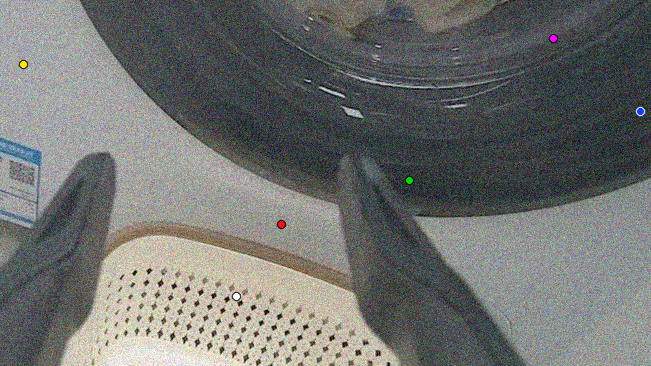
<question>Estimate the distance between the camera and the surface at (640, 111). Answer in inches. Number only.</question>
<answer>15.6</answer>
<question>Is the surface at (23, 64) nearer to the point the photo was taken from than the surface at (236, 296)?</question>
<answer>yes</answer>
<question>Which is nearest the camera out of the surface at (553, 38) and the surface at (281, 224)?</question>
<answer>surface at (553, 38)</answer>
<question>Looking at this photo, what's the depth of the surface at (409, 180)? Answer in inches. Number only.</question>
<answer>17.1</answer>
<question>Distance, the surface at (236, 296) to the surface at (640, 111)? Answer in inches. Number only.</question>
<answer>13.5</answer>
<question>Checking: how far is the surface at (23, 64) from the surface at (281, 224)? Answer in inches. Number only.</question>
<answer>10.3</answer>
